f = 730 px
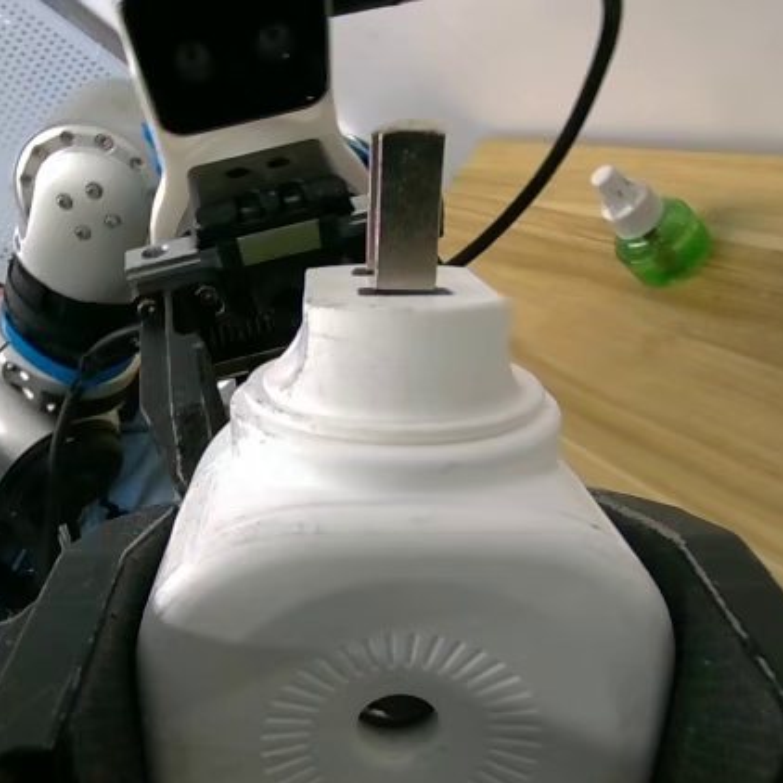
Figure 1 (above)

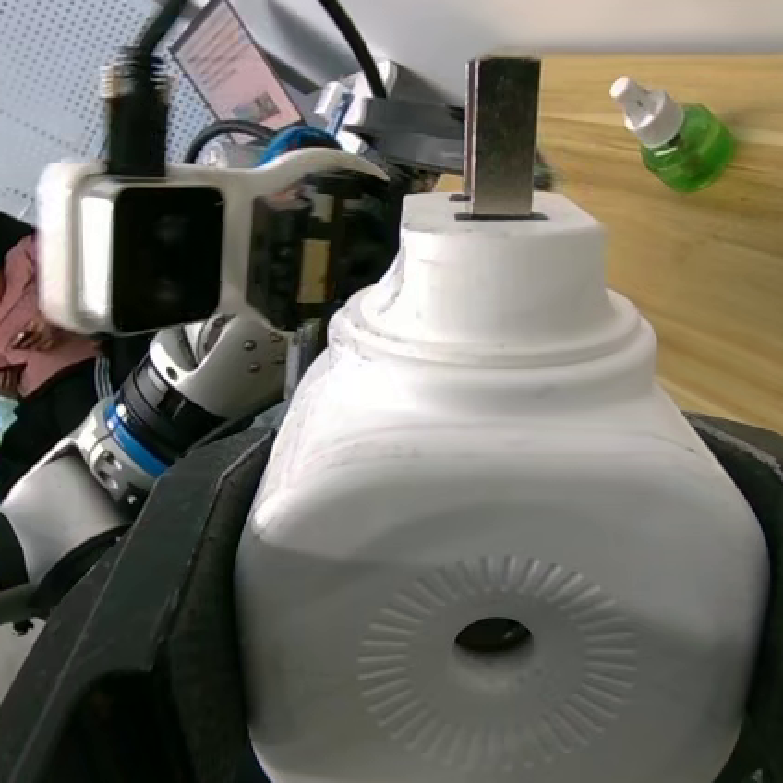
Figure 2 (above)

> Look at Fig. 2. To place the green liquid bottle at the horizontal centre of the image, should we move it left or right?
left
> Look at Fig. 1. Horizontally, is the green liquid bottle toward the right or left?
right
